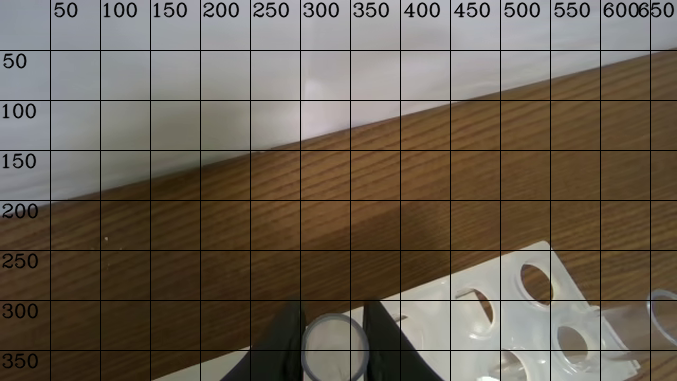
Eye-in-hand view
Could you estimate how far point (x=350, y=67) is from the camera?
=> About 0.227 m.
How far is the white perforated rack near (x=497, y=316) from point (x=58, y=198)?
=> approx 0.270 m
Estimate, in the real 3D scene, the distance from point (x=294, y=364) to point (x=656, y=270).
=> Around 0.297 m.
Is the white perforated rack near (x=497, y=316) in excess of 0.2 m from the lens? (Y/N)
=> N
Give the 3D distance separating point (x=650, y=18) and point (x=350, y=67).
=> approx 0.309 m
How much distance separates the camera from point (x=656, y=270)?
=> Somewhere near 0.246 m.
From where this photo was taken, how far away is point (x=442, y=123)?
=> Its depth is about 0.296 m.
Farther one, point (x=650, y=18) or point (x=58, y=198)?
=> Point (x=650, y=18), by depth.
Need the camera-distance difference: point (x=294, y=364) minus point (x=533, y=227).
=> About -0.178 m.
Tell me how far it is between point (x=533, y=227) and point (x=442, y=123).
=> 0.110 m or so.
